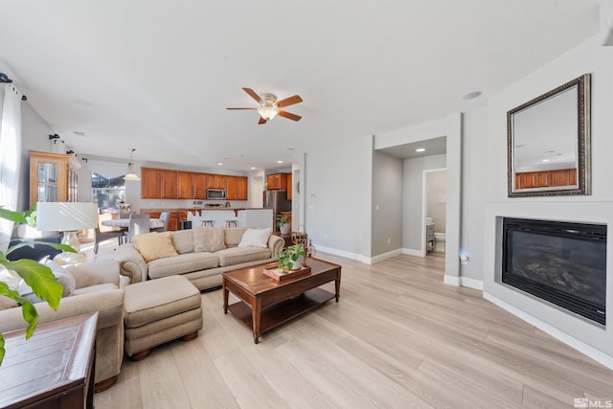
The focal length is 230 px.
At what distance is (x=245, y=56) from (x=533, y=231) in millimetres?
3555

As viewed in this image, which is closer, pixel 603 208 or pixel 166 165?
pixel 603 208

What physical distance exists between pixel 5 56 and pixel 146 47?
147 cm

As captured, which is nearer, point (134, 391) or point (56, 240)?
point (134, 391)

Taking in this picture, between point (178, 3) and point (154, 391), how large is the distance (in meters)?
2.67

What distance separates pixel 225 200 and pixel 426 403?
8999mm

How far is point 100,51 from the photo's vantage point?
2.07 meters

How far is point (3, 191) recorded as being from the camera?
8.27ft

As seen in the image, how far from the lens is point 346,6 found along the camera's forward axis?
160cm

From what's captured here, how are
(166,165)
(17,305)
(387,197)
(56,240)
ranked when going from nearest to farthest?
(17,305) → (56,240) → (387,197) → (166,165)

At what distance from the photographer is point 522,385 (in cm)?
159

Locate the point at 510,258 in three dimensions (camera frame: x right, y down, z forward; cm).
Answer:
(250, 66, 277)

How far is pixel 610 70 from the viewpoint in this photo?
71.8 inches

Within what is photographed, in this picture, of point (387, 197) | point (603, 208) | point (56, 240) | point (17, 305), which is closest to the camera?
point (17, 305)

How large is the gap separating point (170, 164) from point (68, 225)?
6770mm

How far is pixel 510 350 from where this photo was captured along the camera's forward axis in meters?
1.96

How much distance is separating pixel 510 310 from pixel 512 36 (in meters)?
2.81

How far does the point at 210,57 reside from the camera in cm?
216

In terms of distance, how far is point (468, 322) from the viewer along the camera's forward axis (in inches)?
94.6

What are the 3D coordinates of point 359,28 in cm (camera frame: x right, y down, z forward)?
(42, -140, 180)

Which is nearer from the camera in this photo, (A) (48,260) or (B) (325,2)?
(B) (325,2)

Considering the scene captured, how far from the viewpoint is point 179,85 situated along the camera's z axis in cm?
265

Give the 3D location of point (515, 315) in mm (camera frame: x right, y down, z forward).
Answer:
(2359, 1252, 2541)
